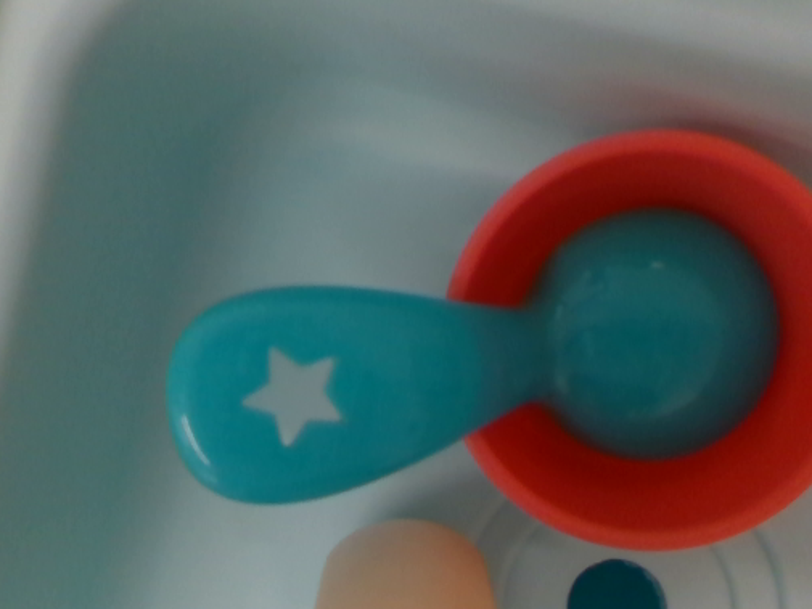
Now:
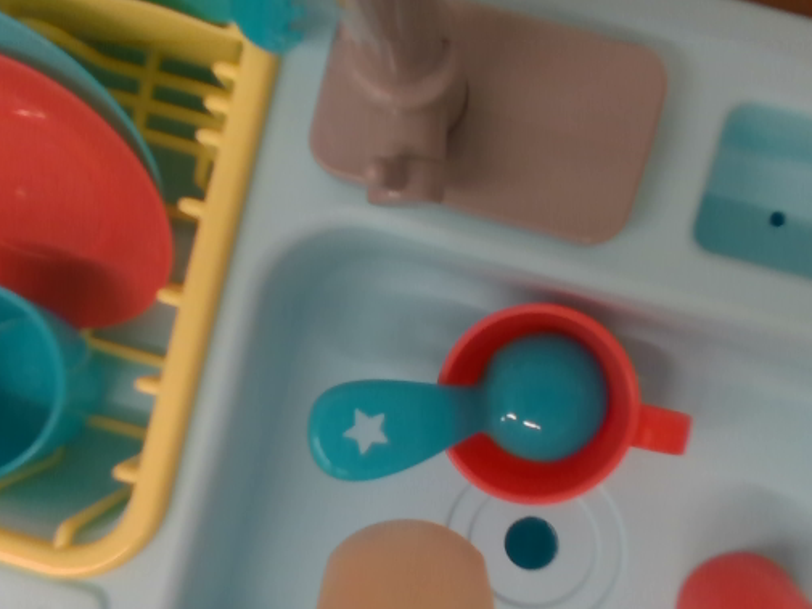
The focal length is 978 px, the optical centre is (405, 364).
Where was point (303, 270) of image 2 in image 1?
[175, 81]
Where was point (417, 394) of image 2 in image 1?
[403, 319]
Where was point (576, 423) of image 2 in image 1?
[719, 384]
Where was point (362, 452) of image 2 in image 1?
[286, 442]
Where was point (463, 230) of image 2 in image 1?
out of view
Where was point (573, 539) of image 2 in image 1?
[694, 599]
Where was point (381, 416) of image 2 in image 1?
[328, 365]
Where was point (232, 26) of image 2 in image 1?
out of view
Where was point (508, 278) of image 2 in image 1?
[590, 88]
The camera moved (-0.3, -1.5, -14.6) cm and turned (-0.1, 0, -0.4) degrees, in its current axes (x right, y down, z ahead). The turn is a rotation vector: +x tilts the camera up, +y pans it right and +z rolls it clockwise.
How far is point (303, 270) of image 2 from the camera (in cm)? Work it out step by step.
Match in image 1: (175, 81)
Lens distortion: small
Without the rotation = (175, 81) rotated by (0.1, 0, 0.4) degrees = (177, 78)
Parallax in y = 78 − 270 = -192 px
Pixels from centre = 78 − 364 = -286 px
Depth = (focal length × move down − pixels from centre × move ahead) ÷ parallax = (978 × (-1.5) − (-286) × (-14.6)) ÷ (-192) = (-1467 − 4175.6) ÷ (-192) = -5642.6 ÷ (-192) = 29.4 cm
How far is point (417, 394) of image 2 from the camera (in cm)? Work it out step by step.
Match in image 1: (403, 319)
Lens distortion: small
Without the rotation = (403, 319) rotated by (0.1, 0, 0.4) degrees = (403, 317)
Parallax in y = 317 − 394 = -77 px
Pixels from centre = 317 − 364 = -47 px
Depth = (focal length × move down − pixels from centre × move ahead) ÷ parallax = (978 × (-1.5) − (-47) × (-14.6)) ÷ (-77) = (-1467 − 686.2) ÷ (-77) = -2153.2 ÷ (-77) = 28.0 cm
